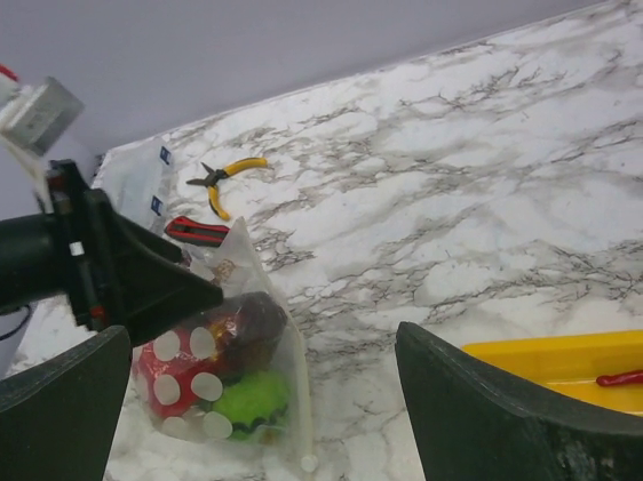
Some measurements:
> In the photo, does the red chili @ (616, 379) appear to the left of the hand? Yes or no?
no
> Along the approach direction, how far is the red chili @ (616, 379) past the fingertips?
approximately 8.0 centimetres
